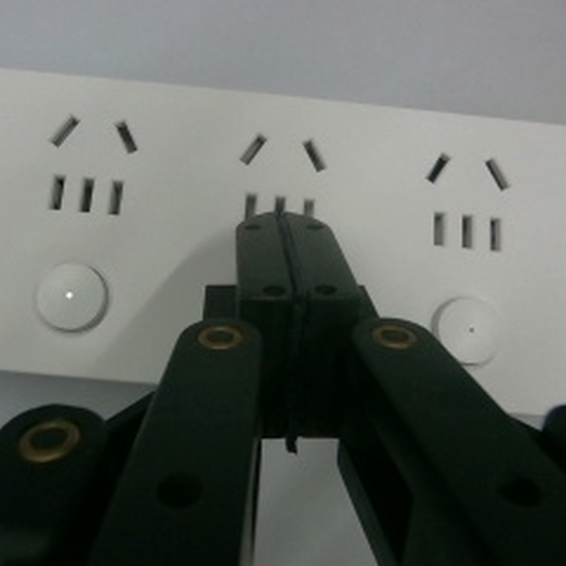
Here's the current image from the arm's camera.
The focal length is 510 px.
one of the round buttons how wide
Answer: 15 mm
